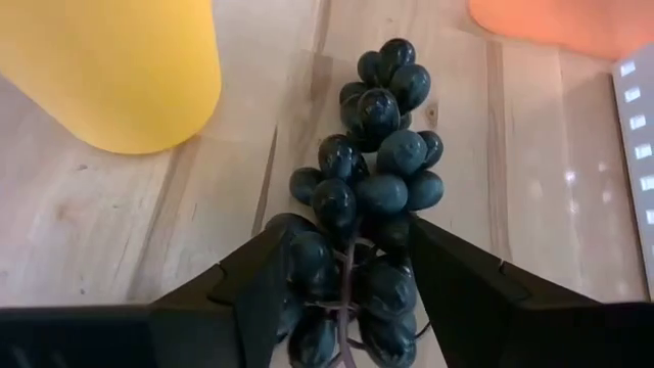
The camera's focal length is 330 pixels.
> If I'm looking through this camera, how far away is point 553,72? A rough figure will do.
219mm
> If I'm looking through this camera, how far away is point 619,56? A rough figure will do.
234mm
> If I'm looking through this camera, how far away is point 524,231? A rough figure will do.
178mm
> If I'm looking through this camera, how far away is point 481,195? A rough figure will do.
180mm
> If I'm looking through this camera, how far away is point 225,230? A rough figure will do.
148mm
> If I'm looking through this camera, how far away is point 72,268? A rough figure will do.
131mm
